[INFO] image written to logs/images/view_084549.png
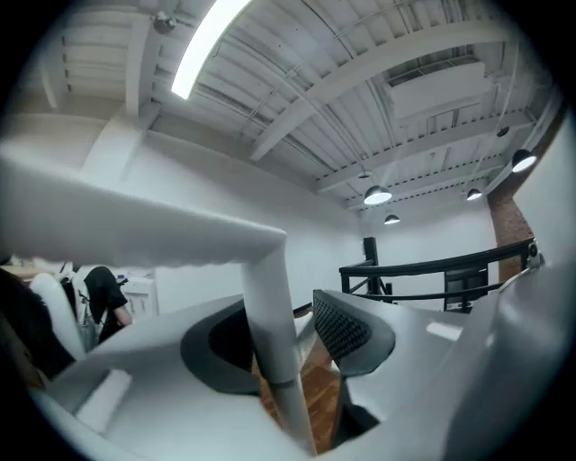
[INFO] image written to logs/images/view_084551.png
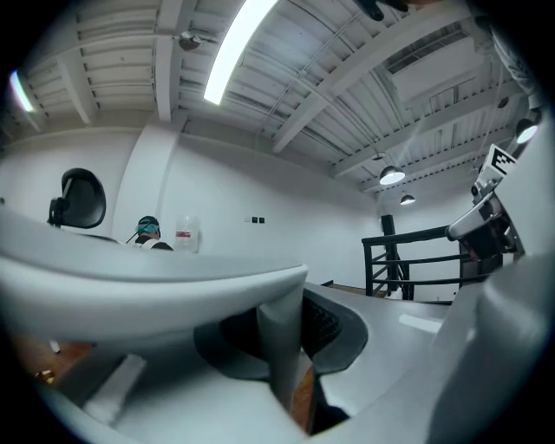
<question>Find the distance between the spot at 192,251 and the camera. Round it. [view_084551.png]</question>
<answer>Somewhere near 4ft.</answer>
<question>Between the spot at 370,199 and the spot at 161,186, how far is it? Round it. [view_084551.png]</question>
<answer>Estimated: 20ft.</answer>
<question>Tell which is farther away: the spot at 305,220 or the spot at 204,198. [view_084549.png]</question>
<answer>The spot at 305,220 is the farther one.</answer>
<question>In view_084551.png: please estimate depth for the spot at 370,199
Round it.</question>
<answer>15ft, roughly.</answer>
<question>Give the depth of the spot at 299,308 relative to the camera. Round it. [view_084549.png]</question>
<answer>8ft.</answer>
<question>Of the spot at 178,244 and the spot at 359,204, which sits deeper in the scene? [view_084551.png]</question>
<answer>Looks like the spot at 359,204.</answer>
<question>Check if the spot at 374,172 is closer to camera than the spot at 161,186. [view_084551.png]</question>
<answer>Nope</answer>
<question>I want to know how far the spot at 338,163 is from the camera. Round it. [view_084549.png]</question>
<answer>9ft, roughly.</answer>
